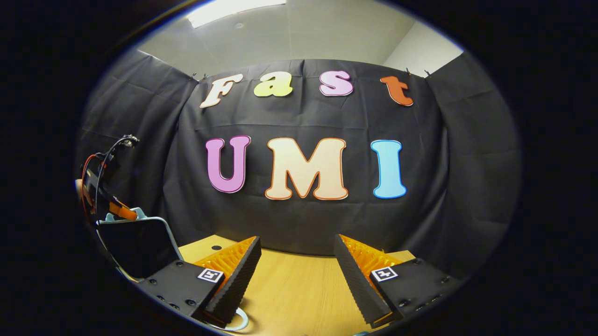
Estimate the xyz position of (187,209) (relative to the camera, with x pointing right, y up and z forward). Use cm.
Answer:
(-68.9, -26.6, 71.1)

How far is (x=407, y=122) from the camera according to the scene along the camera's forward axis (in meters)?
0.624

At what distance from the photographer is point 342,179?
2.129 feet

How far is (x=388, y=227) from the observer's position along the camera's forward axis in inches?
23.35

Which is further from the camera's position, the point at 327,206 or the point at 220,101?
the point at 220,101

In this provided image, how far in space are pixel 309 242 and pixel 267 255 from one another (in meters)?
0.225

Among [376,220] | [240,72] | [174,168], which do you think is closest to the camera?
[376,220]

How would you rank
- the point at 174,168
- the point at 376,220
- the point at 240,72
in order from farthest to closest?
the point at 240,72 → the point at 174,168 → the point at 376,220

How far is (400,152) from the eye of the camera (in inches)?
24.32

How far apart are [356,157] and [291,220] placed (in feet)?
1.458

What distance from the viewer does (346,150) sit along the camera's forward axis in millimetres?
668

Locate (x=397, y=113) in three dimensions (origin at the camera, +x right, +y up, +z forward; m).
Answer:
(0.548, 0.367, 0.641)

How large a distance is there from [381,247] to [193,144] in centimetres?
124.5

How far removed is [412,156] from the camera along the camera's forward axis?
60.1cm

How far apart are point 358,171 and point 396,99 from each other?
22.50 inches

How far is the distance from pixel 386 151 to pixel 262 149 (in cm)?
59.5

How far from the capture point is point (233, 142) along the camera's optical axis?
67.7cm

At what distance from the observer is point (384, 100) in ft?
2.177

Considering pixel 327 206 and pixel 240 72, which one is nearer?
pixel 327 206

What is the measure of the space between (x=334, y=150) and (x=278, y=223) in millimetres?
464

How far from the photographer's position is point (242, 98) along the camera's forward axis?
76.3cm

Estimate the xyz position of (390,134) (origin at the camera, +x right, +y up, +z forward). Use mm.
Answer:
(467, 215, 640)

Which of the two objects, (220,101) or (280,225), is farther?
(220,101)
